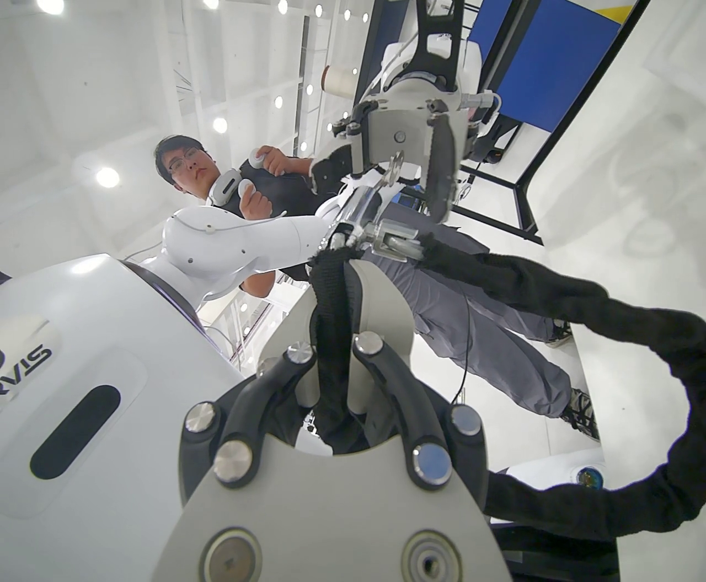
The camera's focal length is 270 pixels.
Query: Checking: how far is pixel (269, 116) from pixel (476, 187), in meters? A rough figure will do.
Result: 3.12 meters
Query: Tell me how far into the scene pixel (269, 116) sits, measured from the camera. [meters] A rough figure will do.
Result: 3.85 meters
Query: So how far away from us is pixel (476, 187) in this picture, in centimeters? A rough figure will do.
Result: 298 centimeters
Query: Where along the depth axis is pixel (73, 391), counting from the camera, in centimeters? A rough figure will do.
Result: 17 centimeters
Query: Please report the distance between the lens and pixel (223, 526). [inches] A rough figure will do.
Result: 2 inches
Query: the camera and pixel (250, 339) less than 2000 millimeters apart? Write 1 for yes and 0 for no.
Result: 0
